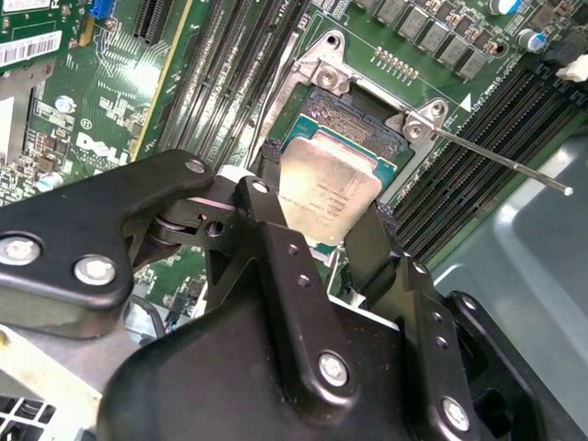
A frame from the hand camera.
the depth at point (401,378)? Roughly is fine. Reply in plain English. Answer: Close to 8 cm.
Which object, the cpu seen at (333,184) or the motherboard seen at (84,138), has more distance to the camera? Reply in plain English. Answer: My answer is the motherboard.
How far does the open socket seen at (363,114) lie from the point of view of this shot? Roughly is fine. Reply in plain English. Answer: About 16 cm from the camera.
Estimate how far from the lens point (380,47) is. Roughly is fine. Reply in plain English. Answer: Around 15 cm.
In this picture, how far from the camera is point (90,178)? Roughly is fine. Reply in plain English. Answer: I'd say 8 cm.
